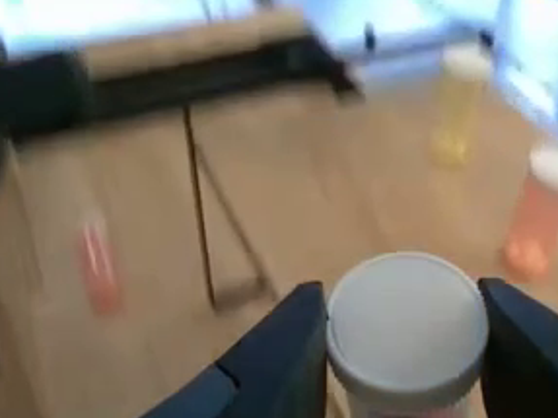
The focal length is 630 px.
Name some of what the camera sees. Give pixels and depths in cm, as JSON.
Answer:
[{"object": "yellow bottle", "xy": [457, 102], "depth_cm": 32.1}, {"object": "white cap", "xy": [405, 325], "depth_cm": 9.5}]

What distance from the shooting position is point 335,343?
0.095m

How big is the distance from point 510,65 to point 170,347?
7.314 ft

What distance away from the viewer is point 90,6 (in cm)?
255.9

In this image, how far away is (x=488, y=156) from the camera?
351 mm

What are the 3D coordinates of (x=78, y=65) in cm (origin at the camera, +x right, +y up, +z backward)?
(-7.8, 5.7, -25.8)

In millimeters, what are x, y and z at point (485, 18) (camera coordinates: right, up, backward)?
(883, 814, -2595)

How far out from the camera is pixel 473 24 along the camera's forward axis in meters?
2.546

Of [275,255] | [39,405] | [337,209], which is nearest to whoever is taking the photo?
[275,255]

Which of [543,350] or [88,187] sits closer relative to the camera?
[543,350]

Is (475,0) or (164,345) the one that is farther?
(475,0)

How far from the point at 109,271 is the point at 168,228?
6.3cm

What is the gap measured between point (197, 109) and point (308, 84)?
4.76 inches

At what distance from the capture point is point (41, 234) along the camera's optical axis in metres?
0.509

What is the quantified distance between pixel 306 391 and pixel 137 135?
1.797 feet

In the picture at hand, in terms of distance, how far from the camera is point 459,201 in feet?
1.061

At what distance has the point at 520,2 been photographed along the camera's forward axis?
2.709 meters

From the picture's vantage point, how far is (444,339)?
93 mm
